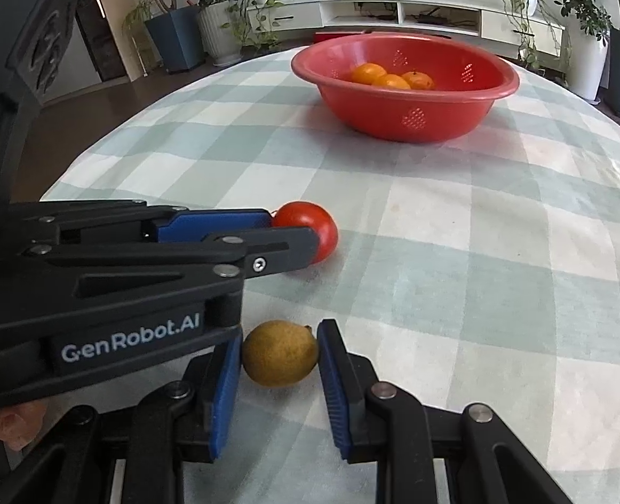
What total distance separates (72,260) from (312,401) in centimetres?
10.0

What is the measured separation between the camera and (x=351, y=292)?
155 millimetres

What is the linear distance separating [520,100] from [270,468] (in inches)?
15.72

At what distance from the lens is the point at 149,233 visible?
0.443 ft

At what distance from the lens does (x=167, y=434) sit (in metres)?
0.060

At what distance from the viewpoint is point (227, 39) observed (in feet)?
6.309

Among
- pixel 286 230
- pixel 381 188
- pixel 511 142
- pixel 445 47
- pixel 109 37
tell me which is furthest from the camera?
pixel 109 37

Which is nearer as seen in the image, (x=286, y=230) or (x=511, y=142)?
(x=286, y=230)

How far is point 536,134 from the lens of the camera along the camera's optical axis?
235 millimetres

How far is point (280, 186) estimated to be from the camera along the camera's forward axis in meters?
0.217

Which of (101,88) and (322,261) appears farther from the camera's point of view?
(101,88)

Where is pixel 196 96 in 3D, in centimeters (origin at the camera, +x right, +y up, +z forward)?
(-13.6, 19.2, 35.4)

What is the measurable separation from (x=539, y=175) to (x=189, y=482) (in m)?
0.279

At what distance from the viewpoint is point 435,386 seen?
120 millimetres

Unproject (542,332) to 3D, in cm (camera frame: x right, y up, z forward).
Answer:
(11.3, -3.8, 12.5)

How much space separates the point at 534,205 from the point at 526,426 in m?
0.140

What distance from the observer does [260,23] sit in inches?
69.07

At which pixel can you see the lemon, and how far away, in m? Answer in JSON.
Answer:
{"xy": [279, 353], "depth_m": 0.107}
